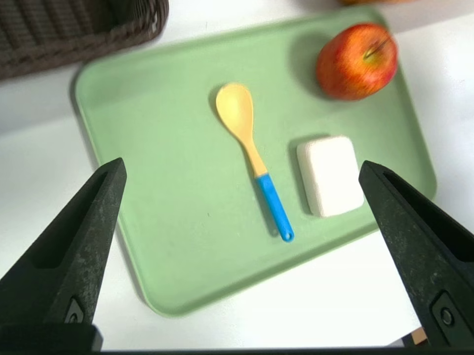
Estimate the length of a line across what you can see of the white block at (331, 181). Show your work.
Real size: about 8.5 cm
Edges: (322, 138), (339, 214)
Apparent size = sqrt((339 - 322)^2 + (214 - 138)^2) = 78 px
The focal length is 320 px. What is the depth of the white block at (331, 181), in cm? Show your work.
Distance from the camera = focal length * real size / apparent size = 320 * 8.5 / 78 = 34.9 cm
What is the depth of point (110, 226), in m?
0.104
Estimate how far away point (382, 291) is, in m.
0.387
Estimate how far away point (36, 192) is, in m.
0.304
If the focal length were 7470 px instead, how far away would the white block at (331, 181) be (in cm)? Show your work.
Distance from the camera = focal length * real size / apparent size = 7470 * 8.5 / 78 = 814.0 cm
